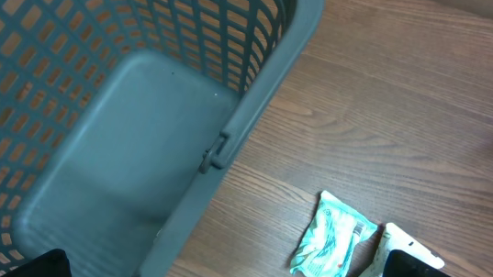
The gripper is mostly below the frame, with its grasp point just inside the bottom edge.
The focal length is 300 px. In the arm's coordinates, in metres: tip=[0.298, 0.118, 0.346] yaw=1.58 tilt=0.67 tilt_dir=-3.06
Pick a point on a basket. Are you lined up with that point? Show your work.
Basket: at (100, 93)
Spot straight below the gripper: (233, 235)
Offset right in the image ≈ -0.209 m
Offset up in the image ≈ 0.217 m
Image right, in the arm's axes = (cos(yaw), sin(yaw)) = (cos(1.58), sin(1.58)) = (-0.009, 1.000)
Image up, in the arm's axes = (-sin(yaw), cos(yaw)) = (-1.000, -0.009)
Move = offset right * image right + offset up * image up = -0.209 * (-0.009, 1.000) + 0.217 * (-1.000, -0.009) = (-0.215, -0.211) m
Goal = tip + move = (0.298, 0.118) + (-0.215, -0.211) = (0.083, -0.093) m
Distance to move = sqrt((-0.215)^2 + (-0.211)^2) = 0.301 m
Lined up (within 0.02 m)? 0.301 >= 0.02, so no
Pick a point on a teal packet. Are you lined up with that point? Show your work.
Teal packet: at (341, 227)
Spot straight below the gripper: (233, 235)
Offset right in the image ≈ 0.146 m
Offset up in the image ≈ 0.013 m
Image right, in the arm's axes = (cos(yaw), sin(yaw)) = (cos(1.58), sin(1.58)) = (-0.009, 1.000)
Image up, in the arm's axes = (-sin(yaw), cos(yaw)) = (-1.000, -0.009)
Move = offset right * image right + offset up * image up = 0.146 * (-0.009, 1.000) + 0.013 * (-1.000, -0.009) = (-0.014, 0.146) m
Goal = tip + move = (0.298, 0.118) + (-0.014, 0.146) = (0.284, 0.264) m
Distance to move = sqrt((-0.014)^2 + 0.146^2) = 0.147 m
Lined up (within 0.02 m)? 0.147 >= 0.02, so no
